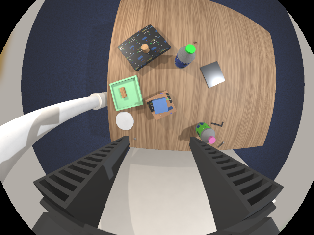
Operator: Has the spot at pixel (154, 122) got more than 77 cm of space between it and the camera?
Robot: nope
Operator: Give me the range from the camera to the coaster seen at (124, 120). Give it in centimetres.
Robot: 51.6 cm
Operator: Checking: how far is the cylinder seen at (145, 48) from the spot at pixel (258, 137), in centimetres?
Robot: 91.0 cm
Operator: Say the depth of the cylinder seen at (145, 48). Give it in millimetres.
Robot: 353 mm
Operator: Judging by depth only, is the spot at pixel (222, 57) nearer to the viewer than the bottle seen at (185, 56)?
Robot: nope
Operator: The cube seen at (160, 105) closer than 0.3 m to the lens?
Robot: nope
